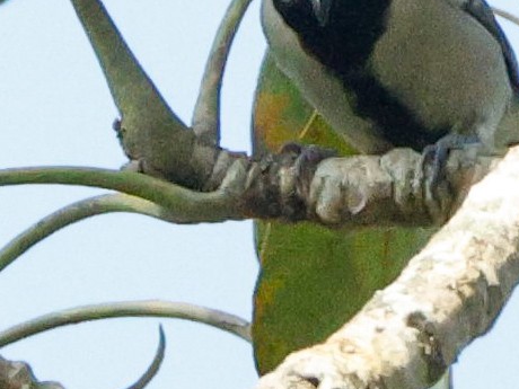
* **the green leaf @ (311, 252) width (real):** 34 millimeters.
